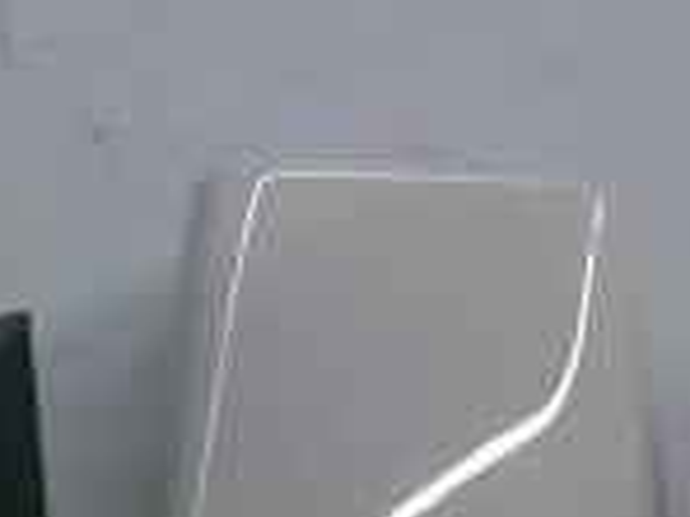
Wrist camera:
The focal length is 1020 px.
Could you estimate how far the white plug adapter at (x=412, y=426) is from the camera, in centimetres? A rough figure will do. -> 9 cm
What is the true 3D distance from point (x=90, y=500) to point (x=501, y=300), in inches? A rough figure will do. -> 2 in
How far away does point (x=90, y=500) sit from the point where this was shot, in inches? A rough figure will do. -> 4 in
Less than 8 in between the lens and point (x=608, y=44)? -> yes
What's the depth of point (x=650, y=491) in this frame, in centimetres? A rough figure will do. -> 9 cm
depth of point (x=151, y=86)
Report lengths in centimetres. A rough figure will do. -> 15 cm
